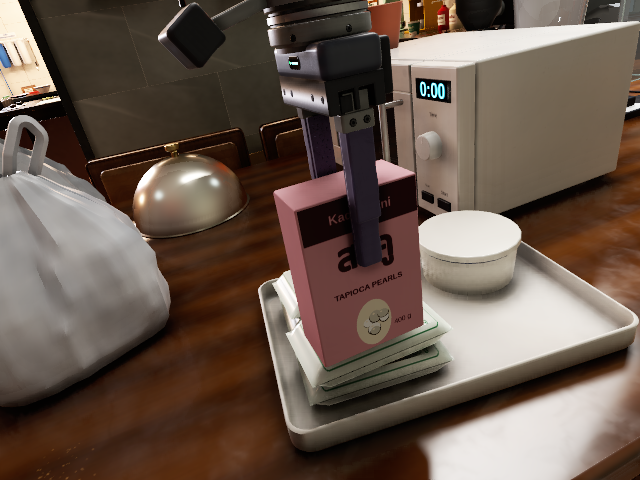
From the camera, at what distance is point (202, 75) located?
185.2 cm

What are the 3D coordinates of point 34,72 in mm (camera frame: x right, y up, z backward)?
(-3410, 2000, -5039)

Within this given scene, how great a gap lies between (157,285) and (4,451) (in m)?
0.22

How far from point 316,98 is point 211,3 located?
1.82 m

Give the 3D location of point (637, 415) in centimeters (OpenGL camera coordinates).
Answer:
(26.9, -14.9, -35.8)

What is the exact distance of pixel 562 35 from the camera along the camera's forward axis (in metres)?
0.64

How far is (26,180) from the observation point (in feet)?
1.55

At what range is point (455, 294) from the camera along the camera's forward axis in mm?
534

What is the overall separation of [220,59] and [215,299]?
1.54 meters

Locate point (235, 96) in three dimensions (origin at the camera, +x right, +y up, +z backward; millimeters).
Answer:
(-388, 659, -1938)

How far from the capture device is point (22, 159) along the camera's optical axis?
658 mm

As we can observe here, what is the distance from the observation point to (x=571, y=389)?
39.0 cm

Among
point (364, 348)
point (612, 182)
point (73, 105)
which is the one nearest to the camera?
point (364, 348)

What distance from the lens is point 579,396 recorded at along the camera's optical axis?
0.38 m

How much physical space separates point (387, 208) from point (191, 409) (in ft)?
1.00

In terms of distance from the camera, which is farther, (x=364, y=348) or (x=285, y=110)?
(x=285, y=110)

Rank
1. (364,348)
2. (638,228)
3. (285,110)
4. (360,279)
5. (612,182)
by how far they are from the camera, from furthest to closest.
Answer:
(285,110) > (612,182) > (638,228) > (364,348) > (360,279)

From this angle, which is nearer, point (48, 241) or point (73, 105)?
point (48, 241)

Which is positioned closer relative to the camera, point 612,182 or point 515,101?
point 515,101

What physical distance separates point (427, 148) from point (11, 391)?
0.61 meters

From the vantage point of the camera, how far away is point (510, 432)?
14.27 inches

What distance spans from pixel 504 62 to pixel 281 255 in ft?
1.43

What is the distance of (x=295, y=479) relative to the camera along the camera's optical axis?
356 millimetres
